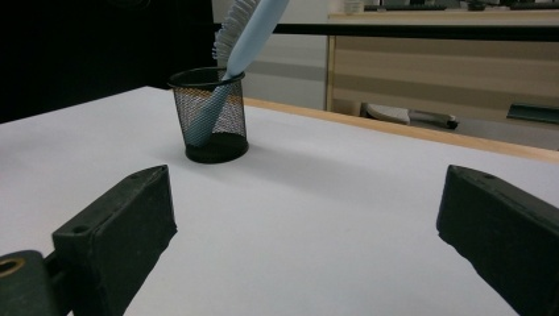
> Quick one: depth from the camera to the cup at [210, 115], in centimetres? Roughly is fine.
32 cm
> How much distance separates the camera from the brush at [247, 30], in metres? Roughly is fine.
0.28 m
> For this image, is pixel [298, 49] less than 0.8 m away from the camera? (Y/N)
N
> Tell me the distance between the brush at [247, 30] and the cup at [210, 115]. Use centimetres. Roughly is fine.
10 cm
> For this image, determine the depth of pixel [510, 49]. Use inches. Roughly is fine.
42 in
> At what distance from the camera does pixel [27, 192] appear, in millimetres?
302 mm
